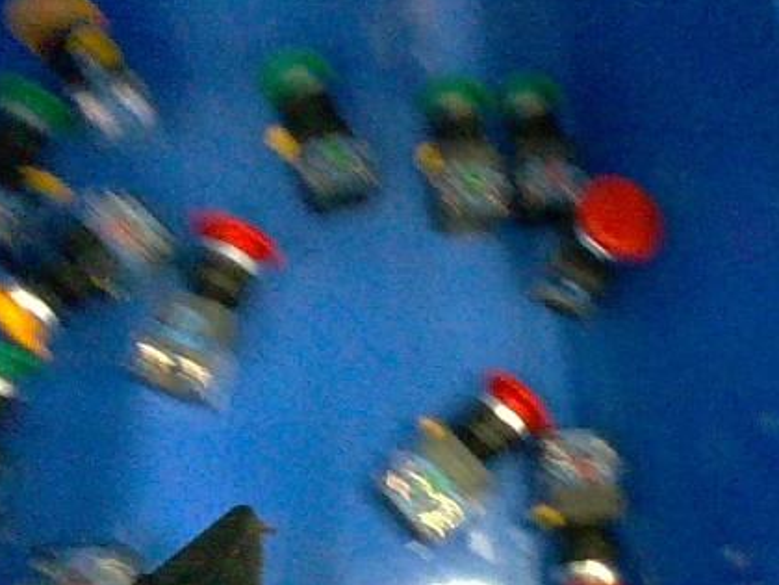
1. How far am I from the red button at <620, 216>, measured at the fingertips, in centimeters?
Roughly 24.2 cm.
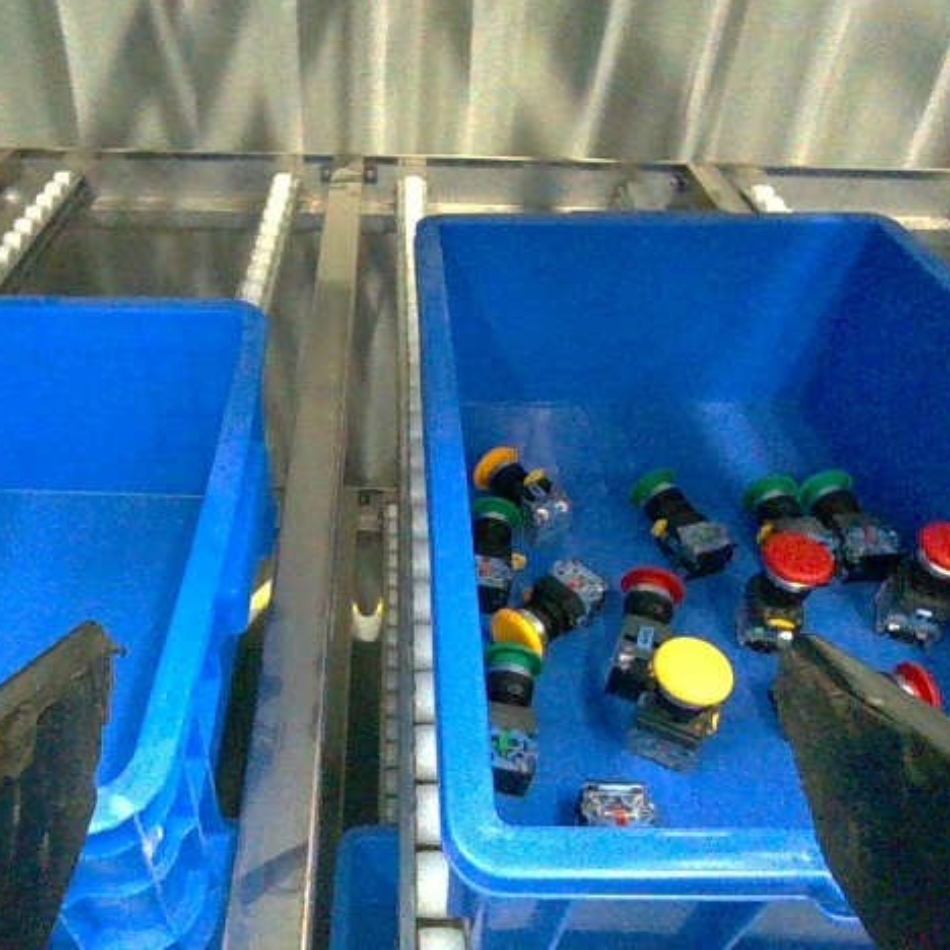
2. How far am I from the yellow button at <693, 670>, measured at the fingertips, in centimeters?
Roughly 36.8 cm.
